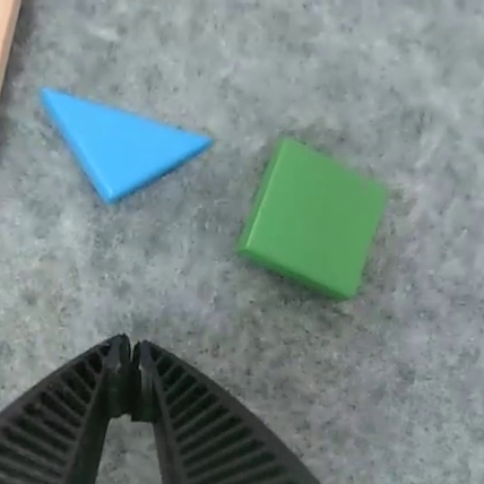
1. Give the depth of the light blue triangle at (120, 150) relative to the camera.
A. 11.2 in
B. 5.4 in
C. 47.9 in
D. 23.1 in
B
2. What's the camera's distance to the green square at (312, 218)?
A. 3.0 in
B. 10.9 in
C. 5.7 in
C
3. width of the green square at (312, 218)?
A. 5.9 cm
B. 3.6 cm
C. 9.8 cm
B
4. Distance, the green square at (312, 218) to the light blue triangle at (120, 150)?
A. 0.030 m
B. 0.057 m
B
